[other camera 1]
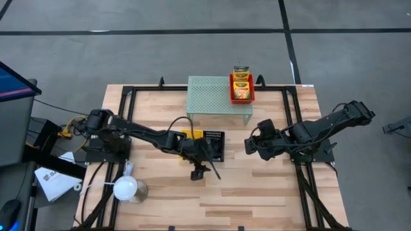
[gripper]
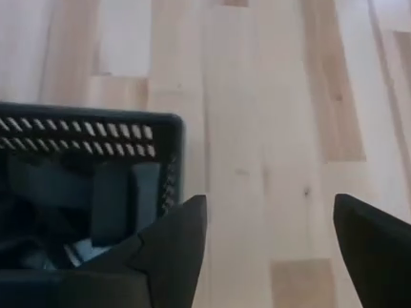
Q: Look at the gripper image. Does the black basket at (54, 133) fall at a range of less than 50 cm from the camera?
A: yes
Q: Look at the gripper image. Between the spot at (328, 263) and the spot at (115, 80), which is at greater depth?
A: spot at (115, 80)
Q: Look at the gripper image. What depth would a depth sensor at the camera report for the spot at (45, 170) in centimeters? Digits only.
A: 18.7
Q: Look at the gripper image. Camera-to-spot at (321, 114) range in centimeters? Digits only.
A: 25.7
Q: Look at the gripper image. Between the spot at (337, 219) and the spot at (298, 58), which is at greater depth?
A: spot at (298, 58)
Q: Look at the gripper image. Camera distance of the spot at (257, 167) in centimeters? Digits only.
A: 23.8
